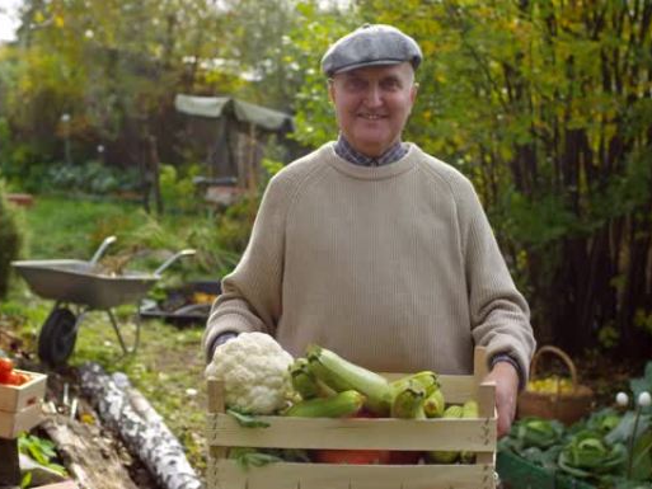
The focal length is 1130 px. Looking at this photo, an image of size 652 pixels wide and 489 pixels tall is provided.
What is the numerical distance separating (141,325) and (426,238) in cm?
763

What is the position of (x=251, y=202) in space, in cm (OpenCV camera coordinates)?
(-87, -48, 1310)

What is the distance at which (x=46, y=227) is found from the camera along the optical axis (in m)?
16.0

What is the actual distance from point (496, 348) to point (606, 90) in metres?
4.96

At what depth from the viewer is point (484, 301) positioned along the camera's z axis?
270 cm

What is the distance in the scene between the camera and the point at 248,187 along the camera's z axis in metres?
16.9

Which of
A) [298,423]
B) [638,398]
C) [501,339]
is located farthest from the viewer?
[638,398]

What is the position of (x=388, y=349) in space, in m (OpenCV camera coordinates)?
(0.15, 0.25, 2.70)

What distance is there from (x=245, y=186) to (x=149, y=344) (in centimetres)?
832

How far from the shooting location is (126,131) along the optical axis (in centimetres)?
2435

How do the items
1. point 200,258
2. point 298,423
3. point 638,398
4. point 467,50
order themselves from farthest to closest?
point 200,258, point 467,50, point 638,398, point 298,423

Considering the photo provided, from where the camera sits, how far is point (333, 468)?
2144 millimetres

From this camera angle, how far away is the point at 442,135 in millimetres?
6936

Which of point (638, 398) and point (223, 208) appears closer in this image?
point (638, 398)

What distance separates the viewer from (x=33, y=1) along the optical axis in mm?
24382

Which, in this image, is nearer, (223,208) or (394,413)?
(394,413)

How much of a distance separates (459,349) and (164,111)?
21.7 m

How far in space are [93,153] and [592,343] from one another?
18596 millimetres

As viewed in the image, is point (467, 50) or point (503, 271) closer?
point (503, 271)

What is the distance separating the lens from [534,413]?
640 centimetres

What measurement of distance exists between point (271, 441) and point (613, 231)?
19.7 ft

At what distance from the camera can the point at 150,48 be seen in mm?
23312

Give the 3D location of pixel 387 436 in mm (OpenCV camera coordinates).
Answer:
(115, 363, 2144)
